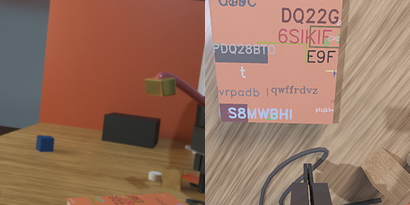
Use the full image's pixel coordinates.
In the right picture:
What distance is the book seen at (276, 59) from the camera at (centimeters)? 15.2cm
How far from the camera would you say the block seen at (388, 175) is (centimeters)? 17.0cm
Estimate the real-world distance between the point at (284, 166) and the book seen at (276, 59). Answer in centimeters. 13.3cm
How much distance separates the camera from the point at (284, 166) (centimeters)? 20.0cm
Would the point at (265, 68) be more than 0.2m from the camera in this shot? No
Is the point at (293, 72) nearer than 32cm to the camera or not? Yes
